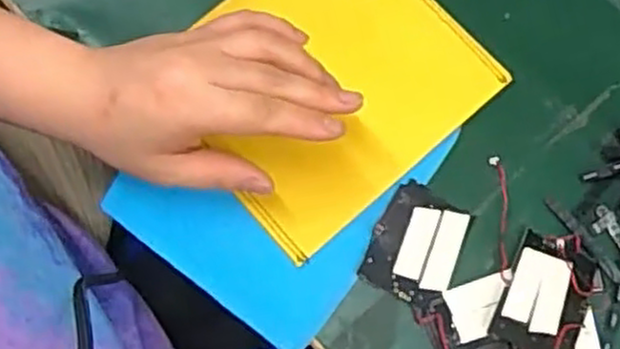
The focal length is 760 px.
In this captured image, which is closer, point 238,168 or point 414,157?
point 238,168

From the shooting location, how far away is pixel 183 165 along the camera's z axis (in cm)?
40.0

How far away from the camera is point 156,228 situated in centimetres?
44.5

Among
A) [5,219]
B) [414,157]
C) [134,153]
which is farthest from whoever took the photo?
[414,157]

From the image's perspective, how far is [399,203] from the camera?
436 mm

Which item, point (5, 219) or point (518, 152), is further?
point (518, 152)

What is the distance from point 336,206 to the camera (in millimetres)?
434

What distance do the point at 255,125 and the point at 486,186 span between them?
14.7 centimetres

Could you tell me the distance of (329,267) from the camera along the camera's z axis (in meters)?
0.427

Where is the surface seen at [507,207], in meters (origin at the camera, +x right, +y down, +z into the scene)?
(0.114, 0.019, 0.436)

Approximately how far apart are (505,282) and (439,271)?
3.7cm

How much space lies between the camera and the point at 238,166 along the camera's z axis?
1.314 ft

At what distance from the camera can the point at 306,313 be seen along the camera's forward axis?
0.424 meters

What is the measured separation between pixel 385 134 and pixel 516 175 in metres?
0.080

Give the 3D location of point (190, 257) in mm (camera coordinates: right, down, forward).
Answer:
(-68, 48, 440)

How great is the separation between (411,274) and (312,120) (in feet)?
0.356

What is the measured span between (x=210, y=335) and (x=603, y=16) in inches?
16.17

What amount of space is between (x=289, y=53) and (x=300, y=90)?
0.077ft

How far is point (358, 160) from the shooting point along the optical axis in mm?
439

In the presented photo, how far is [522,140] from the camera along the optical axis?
1.467 feet

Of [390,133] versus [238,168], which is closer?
[238,168]

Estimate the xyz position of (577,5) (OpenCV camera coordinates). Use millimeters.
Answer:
(169, -107, 473)

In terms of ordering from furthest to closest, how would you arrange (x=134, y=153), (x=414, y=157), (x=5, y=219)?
1. (x=414, y=157)
2. (x=134, y=153)
3. (x=5, y=219)
